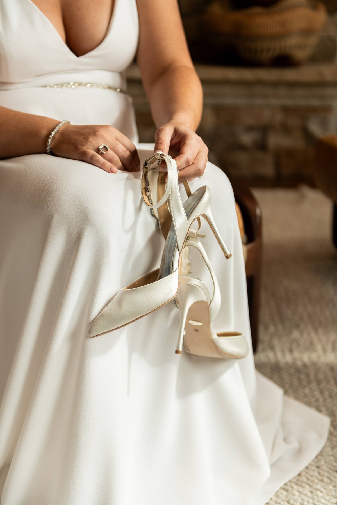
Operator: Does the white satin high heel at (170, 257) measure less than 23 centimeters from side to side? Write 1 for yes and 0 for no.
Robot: 1
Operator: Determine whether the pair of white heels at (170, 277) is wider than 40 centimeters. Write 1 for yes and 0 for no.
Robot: 0
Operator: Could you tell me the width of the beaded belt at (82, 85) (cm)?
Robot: approximately 0.9 centimeters
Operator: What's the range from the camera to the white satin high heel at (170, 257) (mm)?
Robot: approximately 1036 millimeters
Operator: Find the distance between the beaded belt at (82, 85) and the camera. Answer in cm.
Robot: approximately 126.0 centimeters
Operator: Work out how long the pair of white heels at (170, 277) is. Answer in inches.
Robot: approximately 11.2 inches
